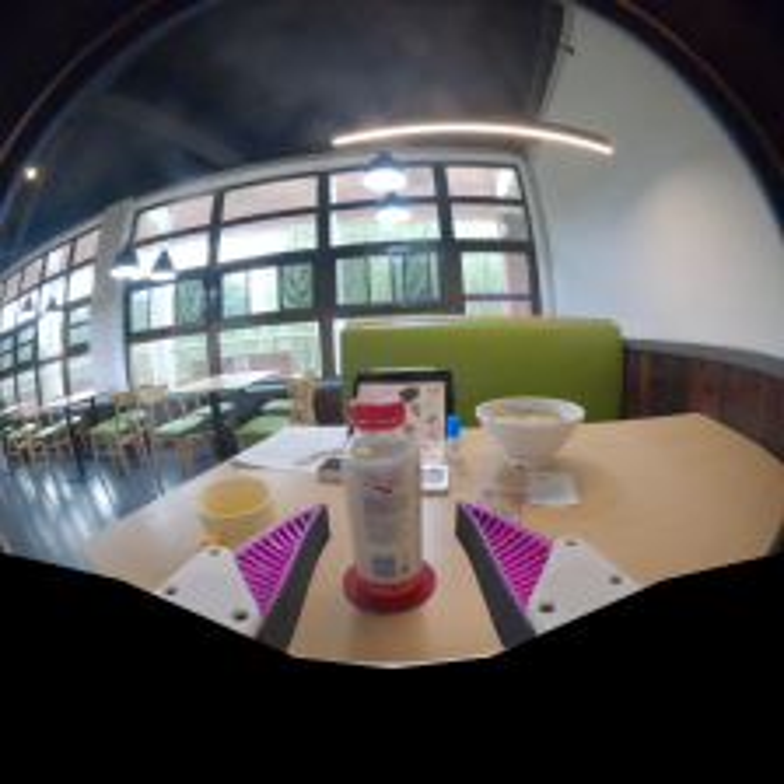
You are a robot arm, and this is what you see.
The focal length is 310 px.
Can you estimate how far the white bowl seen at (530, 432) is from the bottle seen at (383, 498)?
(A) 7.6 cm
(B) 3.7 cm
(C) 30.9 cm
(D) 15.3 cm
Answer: C
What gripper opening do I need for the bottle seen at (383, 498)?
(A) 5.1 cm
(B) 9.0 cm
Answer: A
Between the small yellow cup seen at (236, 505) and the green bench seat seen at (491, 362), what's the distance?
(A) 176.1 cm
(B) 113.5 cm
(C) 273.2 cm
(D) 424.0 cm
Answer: B
